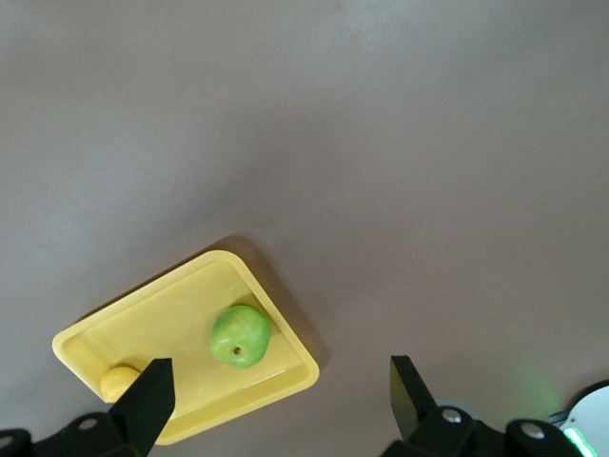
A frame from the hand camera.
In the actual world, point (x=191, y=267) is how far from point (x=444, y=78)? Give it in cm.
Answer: Approximately 37.9 centimetres.
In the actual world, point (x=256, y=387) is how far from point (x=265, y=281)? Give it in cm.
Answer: Approximately 20.2 centimetres.
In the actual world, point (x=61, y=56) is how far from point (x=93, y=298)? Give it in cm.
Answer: Approximately 32.6 centimetres.
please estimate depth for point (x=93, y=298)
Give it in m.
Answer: Approximately 0.540 metres.
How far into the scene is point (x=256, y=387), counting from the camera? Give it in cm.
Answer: Approximately 59.9 centimetres.
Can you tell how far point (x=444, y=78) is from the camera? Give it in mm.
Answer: Approximately 410 millimetres.
